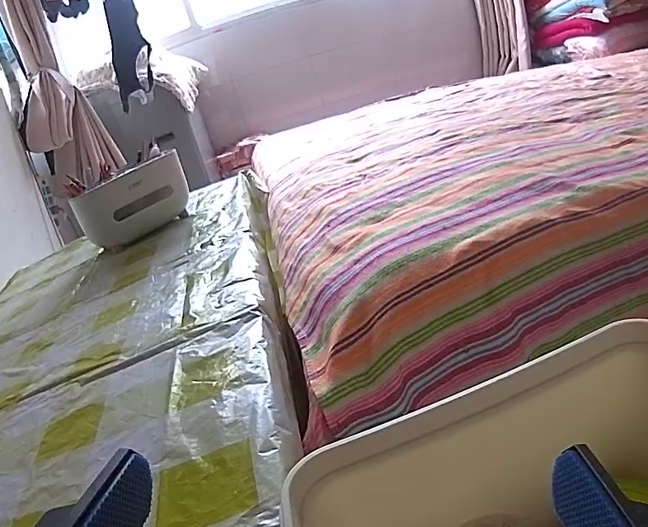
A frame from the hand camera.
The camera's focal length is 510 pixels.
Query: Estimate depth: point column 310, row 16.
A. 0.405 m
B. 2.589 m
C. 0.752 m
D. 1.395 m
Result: B.
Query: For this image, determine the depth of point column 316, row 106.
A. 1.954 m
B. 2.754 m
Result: B.
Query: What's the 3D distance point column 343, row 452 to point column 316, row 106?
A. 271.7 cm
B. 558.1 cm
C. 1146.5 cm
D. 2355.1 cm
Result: A.
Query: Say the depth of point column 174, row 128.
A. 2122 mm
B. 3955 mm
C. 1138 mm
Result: A.
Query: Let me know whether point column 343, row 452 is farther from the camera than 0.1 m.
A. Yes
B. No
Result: A.
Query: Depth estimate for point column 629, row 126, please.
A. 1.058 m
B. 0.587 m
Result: B.
